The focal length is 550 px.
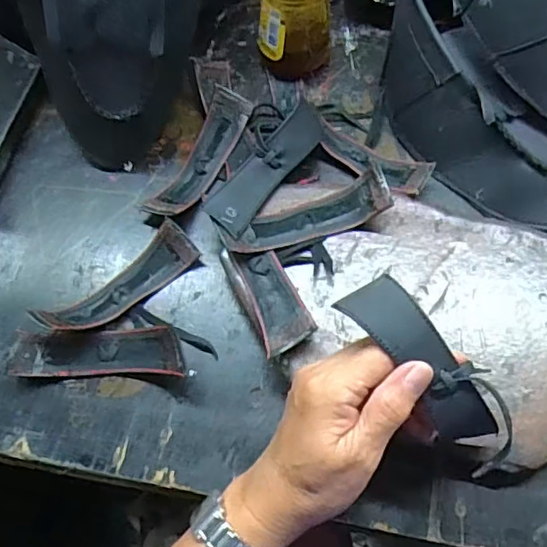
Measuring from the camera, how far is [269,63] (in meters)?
0.497

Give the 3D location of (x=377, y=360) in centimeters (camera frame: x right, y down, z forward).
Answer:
(5.6, 4.6, 29.7)

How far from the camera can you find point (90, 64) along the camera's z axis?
0.398 metres

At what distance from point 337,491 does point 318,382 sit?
0.058 metres

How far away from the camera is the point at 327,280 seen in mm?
392

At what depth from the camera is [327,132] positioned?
0.467m

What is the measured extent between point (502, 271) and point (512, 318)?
1.40 inches

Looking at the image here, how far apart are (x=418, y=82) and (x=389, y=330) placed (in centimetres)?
23.2

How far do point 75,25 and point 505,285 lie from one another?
1.130ft

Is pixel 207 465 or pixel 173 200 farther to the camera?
pixel 173 200

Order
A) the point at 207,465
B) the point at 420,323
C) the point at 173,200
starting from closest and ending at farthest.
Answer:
the point at 420,323
the point at 207,465
the point at 173,200

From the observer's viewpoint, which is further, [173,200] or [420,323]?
[173,200]

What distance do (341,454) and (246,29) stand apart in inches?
16.15

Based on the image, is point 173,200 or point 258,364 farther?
point 173,200

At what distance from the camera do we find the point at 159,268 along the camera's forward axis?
1.361 feet

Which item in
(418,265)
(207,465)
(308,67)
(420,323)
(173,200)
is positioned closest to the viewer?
(420,323)

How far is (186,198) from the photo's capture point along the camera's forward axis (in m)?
0.437

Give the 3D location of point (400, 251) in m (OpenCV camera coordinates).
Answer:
(0.092, -0.016, 0.400)

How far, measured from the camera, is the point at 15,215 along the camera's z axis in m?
0.447

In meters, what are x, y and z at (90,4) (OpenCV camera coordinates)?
(-0.122, -0.180, 0.369)

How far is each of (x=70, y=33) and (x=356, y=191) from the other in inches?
8.95

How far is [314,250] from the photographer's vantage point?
15.84 inches

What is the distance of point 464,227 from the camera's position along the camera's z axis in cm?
40.5
